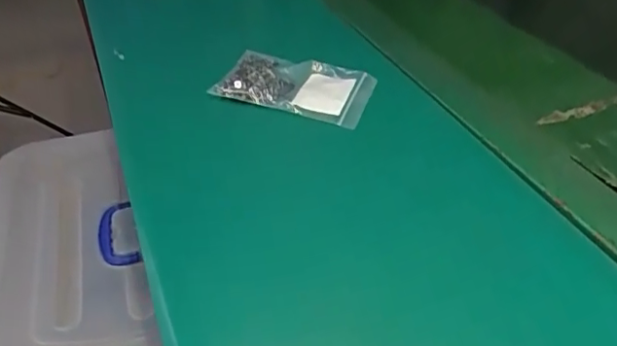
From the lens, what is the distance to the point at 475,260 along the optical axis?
2.150 feet

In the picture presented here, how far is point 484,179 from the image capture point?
0.58 m

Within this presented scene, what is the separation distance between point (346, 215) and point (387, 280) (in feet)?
0.42

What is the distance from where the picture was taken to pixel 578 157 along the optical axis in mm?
482

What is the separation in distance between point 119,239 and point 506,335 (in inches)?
23.65

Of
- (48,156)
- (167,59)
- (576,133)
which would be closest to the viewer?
(576,133)

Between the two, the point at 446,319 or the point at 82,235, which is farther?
the point at 82,235

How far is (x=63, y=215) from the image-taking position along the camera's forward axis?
1.01m

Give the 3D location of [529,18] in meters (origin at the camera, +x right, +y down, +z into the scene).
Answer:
(0.450, -0.313, 1.108)

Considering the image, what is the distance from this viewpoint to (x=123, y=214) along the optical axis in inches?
37.22

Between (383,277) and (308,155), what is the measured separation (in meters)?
0.24

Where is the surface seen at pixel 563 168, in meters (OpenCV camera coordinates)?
(0.209, -0.004, 0.447)

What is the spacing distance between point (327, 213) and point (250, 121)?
162 mm

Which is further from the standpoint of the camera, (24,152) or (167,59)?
(24,152)

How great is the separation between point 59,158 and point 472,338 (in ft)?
2.69

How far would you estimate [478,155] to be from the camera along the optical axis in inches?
21.61

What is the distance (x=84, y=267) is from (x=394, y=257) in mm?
532

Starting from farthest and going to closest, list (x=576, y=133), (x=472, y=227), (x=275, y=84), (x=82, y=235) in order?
(x=82, y=235), (x=472, y=227), (x=275, y=84), (x=576, y=133)

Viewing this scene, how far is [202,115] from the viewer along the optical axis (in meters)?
0.58

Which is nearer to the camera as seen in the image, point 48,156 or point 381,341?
point 381,341

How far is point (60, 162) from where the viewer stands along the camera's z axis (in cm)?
106.0

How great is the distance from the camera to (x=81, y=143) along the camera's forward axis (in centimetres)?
106.2

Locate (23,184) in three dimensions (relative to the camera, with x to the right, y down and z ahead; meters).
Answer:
(-0.577, 0.023, 1.105)
